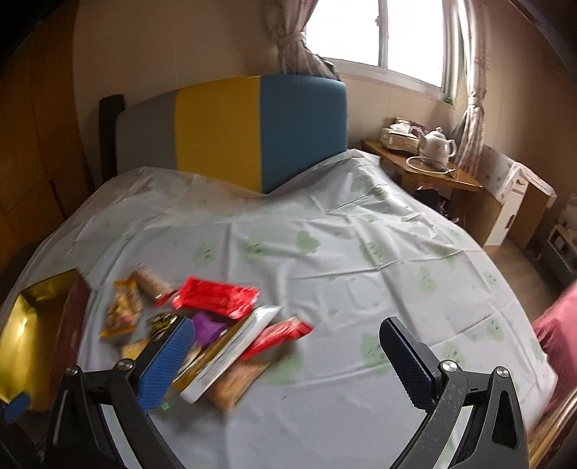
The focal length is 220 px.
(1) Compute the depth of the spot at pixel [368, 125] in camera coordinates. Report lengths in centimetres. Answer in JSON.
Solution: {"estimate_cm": 106.5}
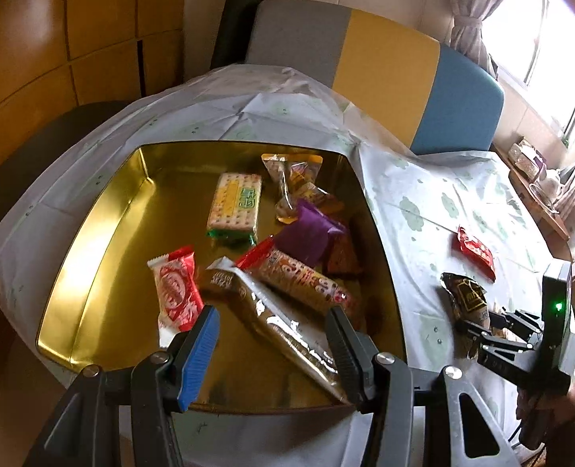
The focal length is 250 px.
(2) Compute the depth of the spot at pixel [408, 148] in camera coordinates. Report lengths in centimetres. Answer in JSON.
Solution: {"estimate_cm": 89.4}
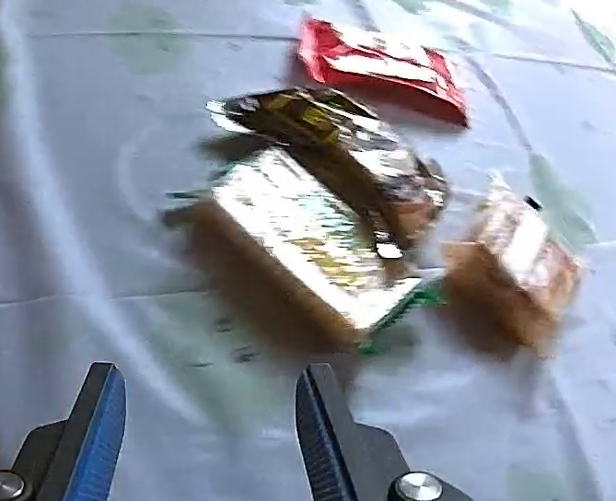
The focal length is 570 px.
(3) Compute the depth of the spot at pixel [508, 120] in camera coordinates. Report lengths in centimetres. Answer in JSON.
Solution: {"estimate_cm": 35.6}
